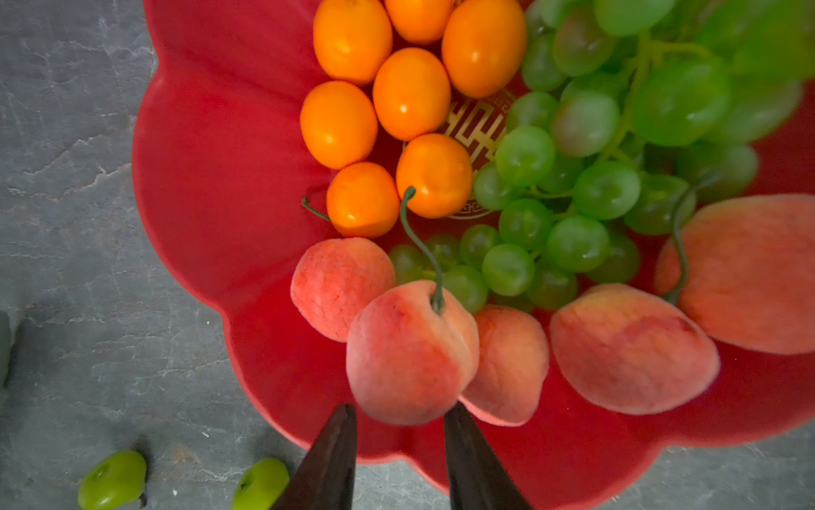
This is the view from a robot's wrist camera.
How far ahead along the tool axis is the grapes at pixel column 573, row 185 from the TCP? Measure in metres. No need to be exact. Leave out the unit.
0.04

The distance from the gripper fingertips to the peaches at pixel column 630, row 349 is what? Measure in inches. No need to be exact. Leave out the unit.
3

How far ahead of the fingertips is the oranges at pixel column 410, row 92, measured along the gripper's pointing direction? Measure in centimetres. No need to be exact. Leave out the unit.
6

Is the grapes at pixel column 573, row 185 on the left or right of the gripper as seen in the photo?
right

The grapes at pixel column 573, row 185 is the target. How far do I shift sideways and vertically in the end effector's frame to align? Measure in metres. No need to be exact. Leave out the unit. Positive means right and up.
0.06, 0.06

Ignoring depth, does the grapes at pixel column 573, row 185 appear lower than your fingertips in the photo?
no

